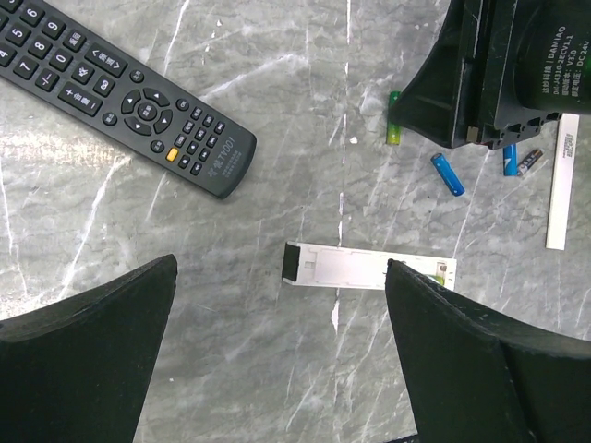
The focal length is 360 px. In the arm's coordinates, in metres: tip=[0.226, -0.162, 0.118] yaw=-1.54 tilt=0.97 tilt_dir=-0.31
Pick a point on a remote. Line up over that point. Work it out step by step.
Remote: pixel (52, 55)
Where the gripper would land: (217, 250)
Offset right in the image: about -0.095 m
Offset up in the image: about 0.106 m
Image right, in the arm's axes = (cos(yaw), sin(yaw)) = (cos(-1.54), sin(-1.54)) = (0.031, -1.000)
Image up, in the arm's axes = (-sin(yaw), cos(yaw)) = (1.000, 0.031)
Move = offset right * image right + offset up * image up = -0.095 * (0.031, -1.000) + 0.106 * (1.000, 0.031) = (0.103, 0.098) m
Goal = tip + move = (0.226, -0.162) + (0.103, 0.098) = (0.329, -0.064) m
Length of the move = sqrt(0.103^2 + 0.098^2) = 0.142 m
Lined up before moving (within 0.02 m)? 0.142 >= 0.02, so no
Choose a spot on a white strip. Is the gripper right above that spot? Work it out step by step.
White strip: pixel (327, 267)
Where the gripper would land: (217, 250)
Offset right in the image: about 0.072 m
Offset up in the image: about -0.012 m
Image right, in the arm's axes = (cos(yaw), sin(yaw)) = (cos(-1.54), sin(-1.54)) = (0.031, -1.000)
Image up, in the arm's axes = (-sin(yaw), cos(yaw)) = (1.000, 0.031)
Move = offset right * image right + offset up * image up = 0.072 * (0.031, -1.000) + (-0.012) * (1.000, 0.031) = (-0.010, -0.072) m
Goal = tip + move = (0.226, -0.162) + (-0.010, -0.072) = (0.216, -0.234) m
Length of the move = sqrt((-0.010)^2 + (-0.072)^2) = 0.073 m
Lined up (within 0.02 m)? 0.073 >= 0.02, so no
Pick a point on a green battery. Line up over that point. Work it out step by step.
Green battery: pixel (392, 138)
Where the gripper would land: (217, 250)
Offset right in the image: about 0.139 m
Offset up in the image: about 0.089 m
Image right, in the arm's axes = (cos(yaw), sin(yaw)) = (cos(-1.54), sin(-1.54)) = (0.031, -1.000)
Image up, in the arm's axes = (-sin(yaw), cos(yaw)) = (1.000, 0.031)
Move = offset right * image right + offset up * image up = 0.139 * (0.031, -1.000) + 0.089 * (1.000, 0.031) = (0.093, -0.136) m
Goal = tip + move = (0.226, -0.162) + (0.093, -0.136) = (0.319, -0.298) m
Length of the move = sqrt(0.093^2 + (-0.136)^2) = 0.165 m
Lined up before moving (within 0.02 m)? 0.165 >= 0.02, so no
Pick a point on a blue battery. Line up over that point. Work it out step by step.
Blue battery: pixel (438, 161)
Where the gripper would land: (217, 250)
Offset right in the image: about 0.188 m
Offset up in the image: about 0.075 m
Image right, in the arm's axes = (cos(yaw), sin(yaw)) = (cos(-1.54), sin(-1.54)) = (0.031, -1.000)
Image up, in the arm's axes = (-sin(yaw), cos(yaw)) = (1.000, 0.031)
Move = offset right * image right + offset up * image up = 0.188 * (0.031, -1.000) + 0.075 * (1.000, 0.031) = (0.081, -0.186) m
Goal = tip + move = (0.226, -0.162) + (0.081, -0.186) = (0.307, -0.348) m
Length of the move = sqrt(0.081^2 + (-0.186)^2) = 0.203 m
Lined up before moving (within 0.02 m)? 0.203 >= 0.02, so no
